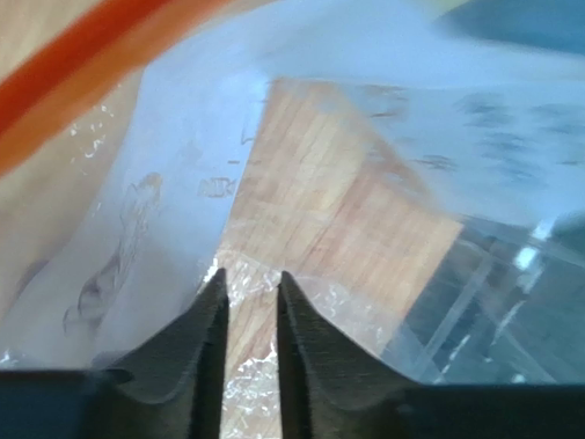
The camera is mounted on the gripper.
The z-distance from the camera to the spot at (394, 166) is 24.5 centimeters.
The camera depth at the spot at (178, 50) is 20.2 centimeters.
The spot at (366, 102) lies at a distance from the spot at (279, 23) of about 5.3 centimeters.
The range from the camera to the spot at (366, 102) is 22.9 centimeters.
Between the spot at (245, 270) and the spot at (279, 23), the nearer to the camera turns out to be the spot at (279, 23).
